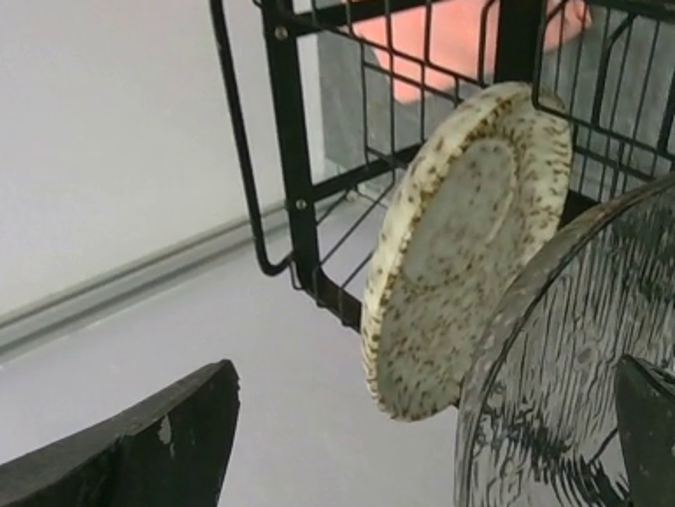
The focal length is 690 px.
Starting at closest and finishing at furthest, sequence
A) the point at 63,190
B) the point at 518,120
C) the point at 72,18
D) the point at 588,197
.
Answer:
the point at 518,120, the point at 588,197, the point at 72,18, the point at 63,190

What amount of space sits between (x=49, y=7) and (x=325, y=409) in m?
0.389

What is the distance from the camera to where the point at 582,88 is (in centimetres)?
48.0

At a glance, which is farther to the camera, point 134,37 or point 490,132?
point 134,37

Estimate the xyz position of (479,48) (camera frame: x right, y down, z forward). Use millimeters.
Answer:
(110, -159, 528)

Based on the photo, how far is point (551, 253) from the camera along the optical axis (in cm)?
15.9

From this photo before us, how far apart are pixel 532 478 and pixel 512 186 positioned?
0.360 feet

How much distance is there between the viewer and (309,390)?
1.955 ft

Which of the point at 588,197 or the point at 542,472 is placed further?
the point at 588,197

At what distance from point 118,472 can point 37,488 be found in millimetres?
14

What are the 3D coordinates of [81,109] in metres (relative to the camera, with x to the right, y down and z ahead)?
(-0.218, -0.123, 0.632)

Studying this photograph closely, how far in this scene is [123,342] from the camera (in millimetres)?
658

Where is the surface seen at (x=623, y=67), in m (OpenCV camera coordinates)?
(0.191, -0.125, 0.444)

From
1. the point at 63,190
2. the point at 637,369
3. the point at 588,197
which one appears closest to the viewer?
the point at 637,369

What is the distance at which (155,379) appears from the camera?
616 millimetres

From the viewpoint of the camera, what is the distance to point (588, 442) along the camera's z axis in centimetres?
24.6

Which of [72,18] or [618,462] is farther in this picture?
[72,18]

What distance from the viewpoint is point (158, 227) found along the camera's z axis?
72.5cm

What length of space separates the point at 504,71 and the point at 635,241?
0.291m

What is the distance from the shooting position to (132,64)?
25.27 inches

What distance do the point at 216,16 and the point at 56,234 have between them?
0.421 m

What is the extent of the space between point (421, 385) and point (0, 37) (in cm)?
45.9

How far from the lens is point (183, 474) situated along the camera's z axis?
11.7 cm
